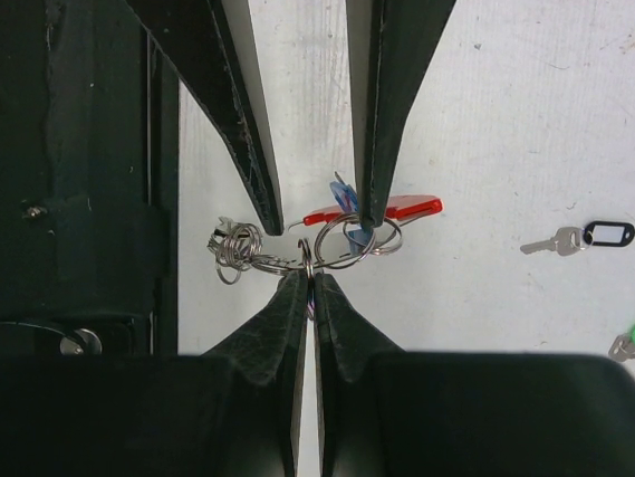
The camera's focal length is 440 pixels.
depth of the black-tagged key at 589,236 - 368 mm
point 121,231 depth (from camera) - 328 mm
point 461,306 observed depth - 371 mm
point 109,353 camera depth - 329 mm
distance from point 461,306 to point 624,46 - 247 mm
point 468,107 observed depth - 339 mm
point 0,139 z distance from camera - 305 mm
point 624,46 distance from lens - 343 mm
